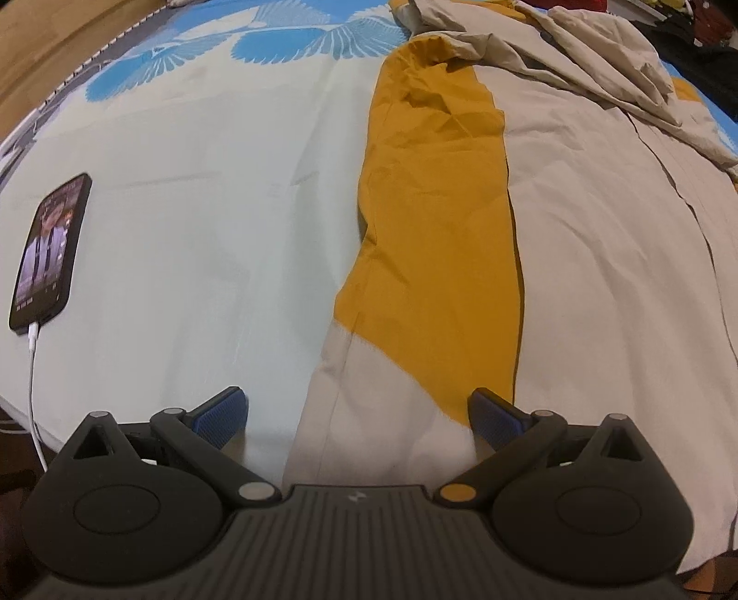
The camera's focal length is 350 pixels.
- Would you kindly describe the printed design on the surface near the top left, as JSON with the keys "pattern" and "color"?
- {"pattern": "feathery, wing-like shapes", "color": "blue"}
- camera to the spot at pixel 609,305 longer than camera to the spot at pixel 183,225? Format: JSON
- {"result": false}
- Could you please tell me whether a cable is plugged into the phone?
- Yes, a white cable is plugged into the phone.
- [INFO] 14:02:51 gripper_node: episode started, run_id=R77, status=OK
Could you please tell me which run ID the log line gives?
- The run ID given in the log line is R77.
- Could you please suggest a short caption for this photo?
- Gripper over a two-tone garment
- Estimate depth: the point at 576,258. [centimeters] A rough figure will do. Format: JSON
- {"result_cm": 18}
